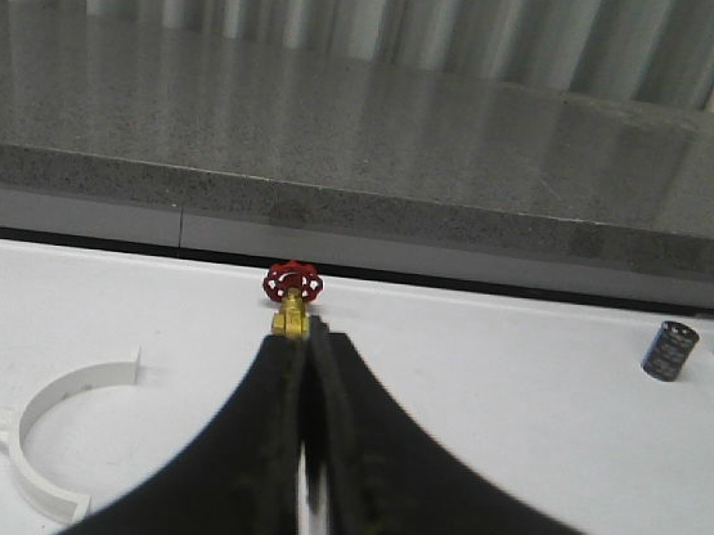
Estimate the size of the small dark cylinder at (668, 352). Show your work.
Real span ≈ 5.2 cm
Edge pixels: (655, 378), (683, 324)
Apparent span = √((683 - 655)² + (378 - 324)²) = 61 px
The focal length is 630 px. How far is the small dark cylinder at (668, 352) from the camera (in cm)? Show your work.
Depth = focal length × real span / apparent span = 630 × 5.2 / 61 = 53.7 cm
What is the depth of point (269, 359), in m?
0.11
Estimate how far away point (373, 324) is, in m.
0.56
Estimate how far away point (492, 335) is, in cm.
57.3
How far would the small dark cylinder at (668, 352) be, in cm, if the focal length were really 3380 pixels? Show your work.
Depth = focal length × real span / apparent span = 3380 × 5.2 / 61 = 288.1 cm
